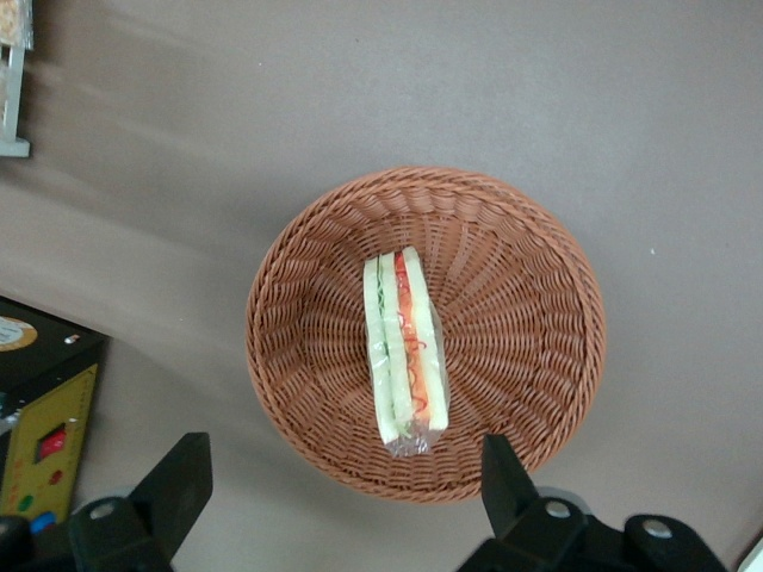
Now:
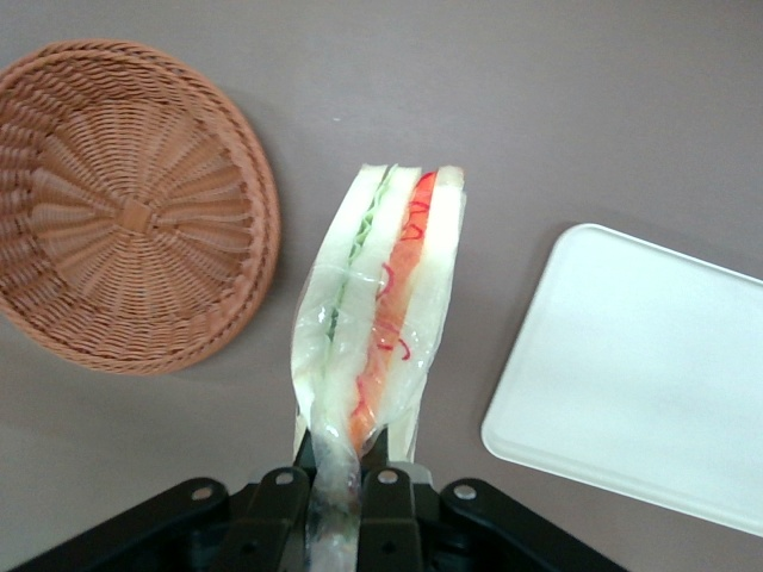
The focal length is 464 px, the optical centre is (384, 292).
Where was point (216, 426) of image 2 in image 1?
[449, 537]
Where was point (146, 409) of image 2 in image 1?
[378, 514]
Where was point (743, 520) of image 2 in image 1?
out of view
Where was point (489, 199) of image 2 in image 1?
out of view
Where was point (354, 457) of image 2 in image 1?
moved
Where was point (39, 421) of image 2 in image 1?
[267, 512]
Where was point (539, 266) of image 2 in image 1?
out of view
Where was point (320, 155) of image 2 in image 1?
[625, 287]
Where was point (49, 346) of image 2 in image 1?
[320, 466]
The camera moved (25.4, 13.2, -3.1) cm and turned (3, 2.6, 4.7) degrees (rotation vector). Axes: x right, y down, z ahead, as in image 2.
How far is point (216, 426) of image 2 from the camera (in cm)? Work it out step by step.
Match in image 1: (449, 537)
Lens distortion: small
Corrected for the turn = (449, 537) rotated by (-3, -2.6, -4.7) degrees = (451, 562)
Parallax in x = 451 − 216 = 235 px
Pixels from centre = 451 − 384 = 67 px
Depth = (focal length × move right − pixels from centre × move ahead) ÷ parallax = (464 × 25.4 − 67 × (-3.1)) ÷ 235 = (11785.6 − (-207.7)) ÷ 235 = 11993.3 ÷ 235 = 51.0 cm
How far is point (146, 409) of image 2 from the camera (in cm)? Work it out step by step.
Match in image 1: (378, 514)
Lens distortion: small
Corrected for the turn = (378, 514) rotated by (-3, -2.6, -4.7) degrees = (376, 545)
Parallax in x = 376 − 146 = 230 px
Pixels from centre = 376 − 384 = -8 px
Depth = (focal length × move right − pixels from centre × move ahead) ÷ parallax = (464 × 25.4 − (-8) × (-3.1)) ÷ 230 = (11785.6 − 24.8) ÷ 230 = 11760.8 ÷ 230 = 51.1 cm
